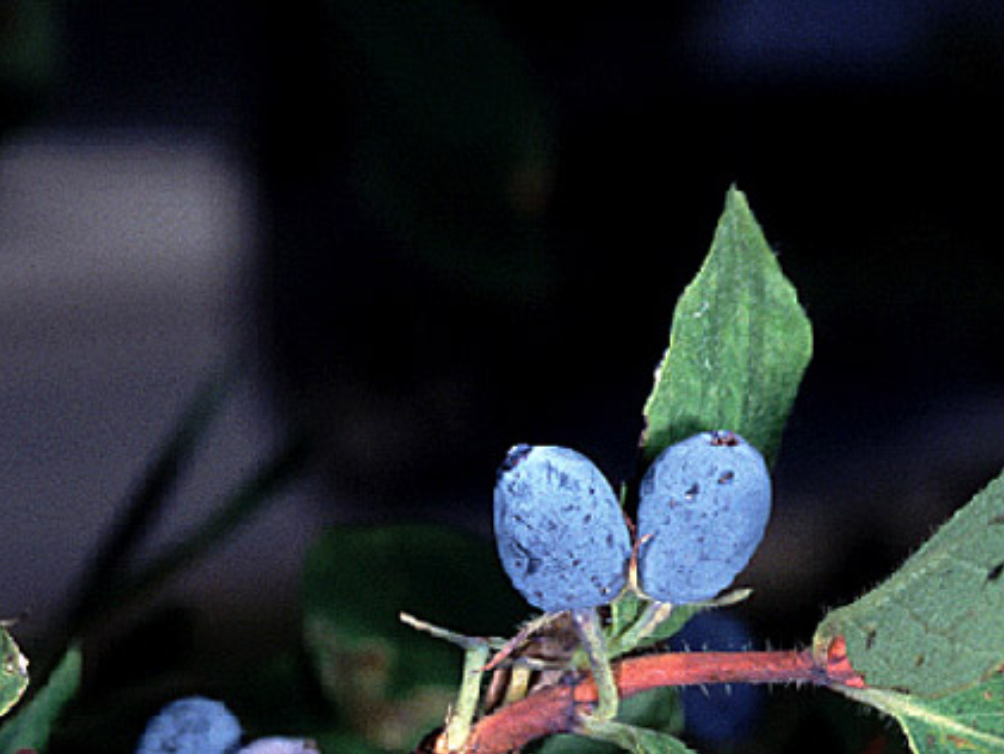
Q: What distance is the berry cluster at x=597, y=535 from the camera at?
A: 154 mm.
Q: Estimate the blue berry at x=559, y=528's real width, not how big it looks in the image.
A: 8 mm.
Q: longest dimension the berry cluster at x=597, y=535
A: 17 mm.
Q: distance from camera to the blue berry at x=559, y=528?
A: 153 mm.
